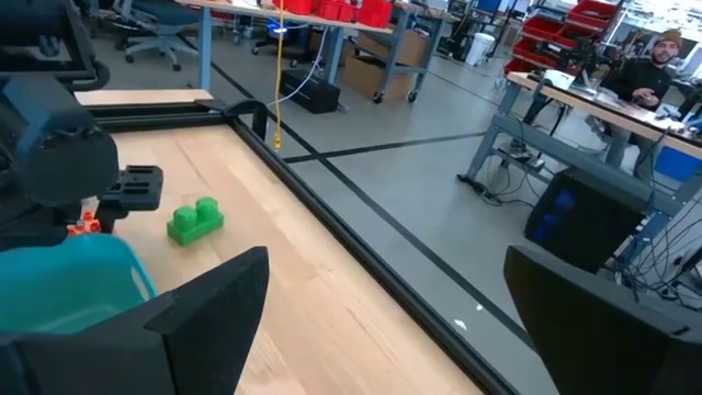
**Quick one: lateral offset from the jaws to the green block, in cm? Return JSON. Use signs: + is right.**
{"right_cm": -20.6}

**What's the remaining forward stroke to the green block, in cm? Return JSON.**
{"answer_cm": 30.5}

